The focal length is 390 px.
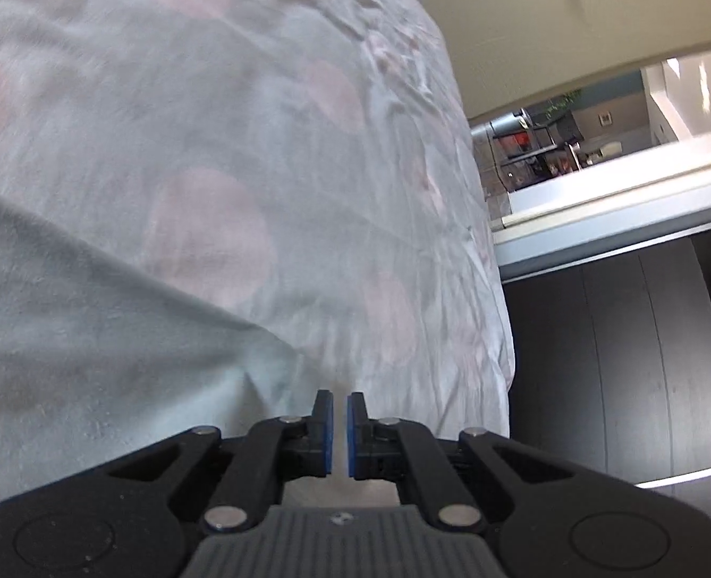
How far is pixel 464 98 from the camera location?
1772mm

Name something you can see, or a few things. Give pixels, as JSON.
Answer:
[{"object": "white ledge", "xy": [617, 199]}]

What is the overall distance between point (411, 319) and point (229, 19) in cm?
26.8

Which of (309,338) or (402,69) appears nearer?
(309,338)

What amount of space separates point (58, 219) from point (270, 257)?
113 millimetres

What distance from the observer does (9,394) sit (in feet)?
0.31

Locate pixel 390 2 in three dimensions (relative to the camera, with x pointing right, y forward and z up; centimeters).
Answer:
(6.5, 55.5, 49.6)

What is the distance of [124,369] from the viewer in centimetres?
13.3

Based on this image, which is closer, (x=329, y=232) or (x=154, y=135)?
(x=154, y=135)

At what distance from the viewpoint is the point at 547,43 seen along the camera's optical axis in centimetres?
139.0

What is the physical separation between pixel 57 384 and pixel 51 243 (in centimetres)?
5.3

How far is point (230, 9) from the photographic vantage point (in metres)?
0.23

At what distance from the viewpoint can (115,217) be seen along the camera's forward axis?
14.3 cm

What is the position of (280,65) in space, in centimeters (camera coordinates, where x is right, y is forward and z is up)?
(-5.3, 25.7, 16.5)

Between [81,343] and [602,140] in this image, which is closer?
[81,343]

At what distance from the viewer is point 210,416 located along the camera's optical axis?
0.521 ft

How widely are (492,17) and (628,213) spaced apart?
0.96 meters

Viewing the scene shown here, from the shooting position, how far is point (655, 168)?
2047 millimetres
